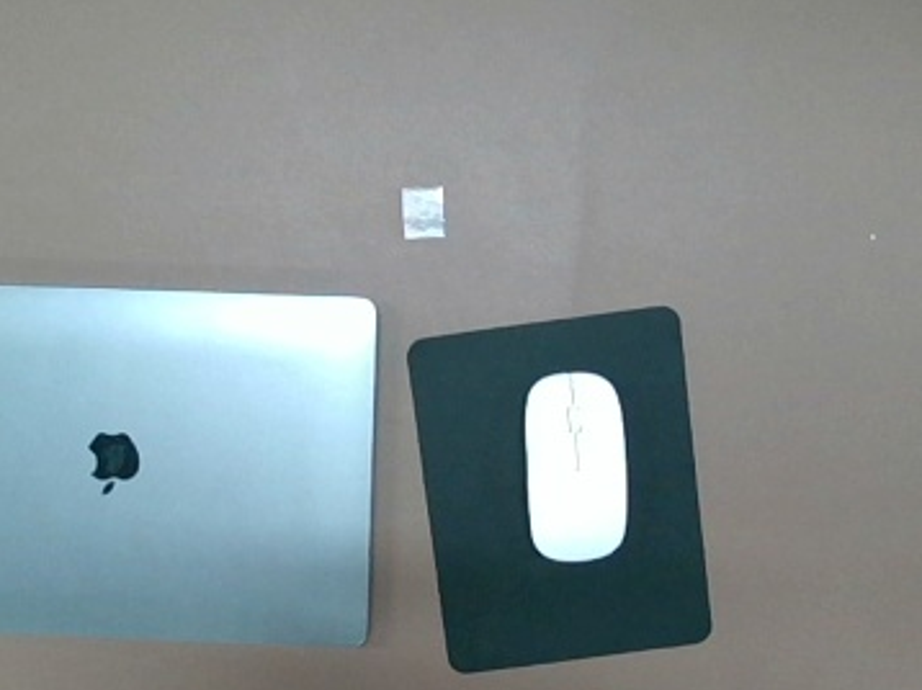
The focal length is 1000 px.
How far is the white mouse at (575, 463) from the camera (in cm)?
61.0
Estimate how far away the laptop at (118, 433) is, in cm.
60.3
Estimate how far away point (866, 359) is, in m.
0.59
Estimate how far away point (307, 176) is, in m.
0.59
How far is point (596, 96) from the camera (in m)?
0.58
